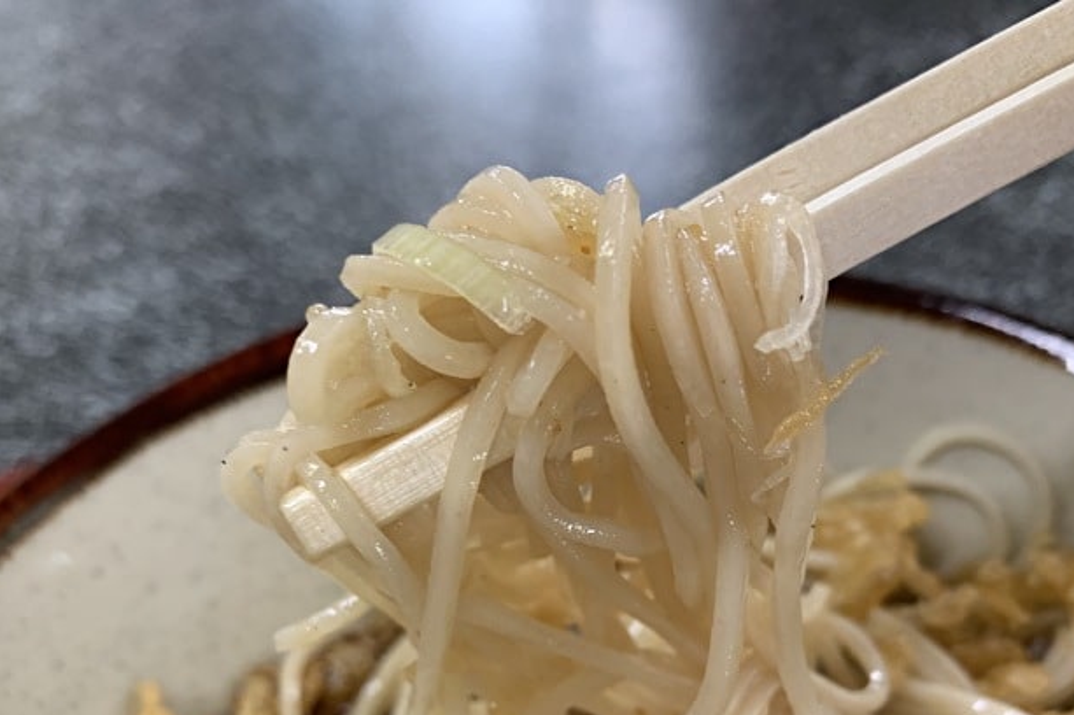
Prompt: So how long's the sliced green onion at <458, 272>? (in cm)
Response: 1.5 cm

